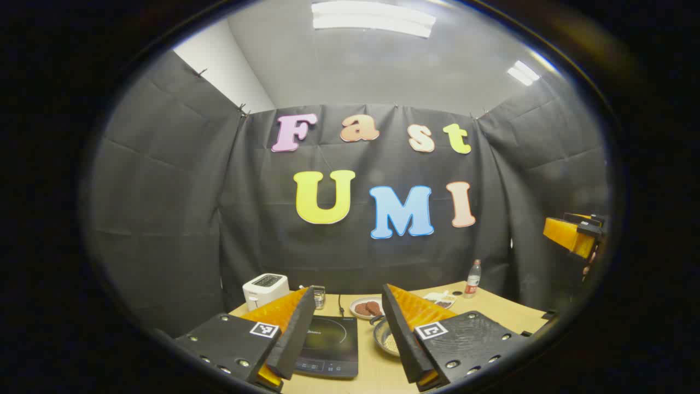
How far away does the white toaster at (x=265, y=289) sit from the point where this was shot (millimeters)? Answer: 519 mm
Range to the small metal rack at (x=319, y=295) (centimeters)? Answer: 68.8 cm
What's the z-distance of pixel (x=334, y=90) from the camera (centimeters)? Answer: 208.4 cm
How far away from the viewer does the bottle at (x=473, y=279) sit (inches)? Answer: 23.6 in
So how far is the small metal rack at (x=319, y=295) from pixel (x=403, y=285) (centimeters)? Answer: 50.7 cm
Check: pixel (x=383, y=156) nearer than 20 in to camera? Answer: Nope
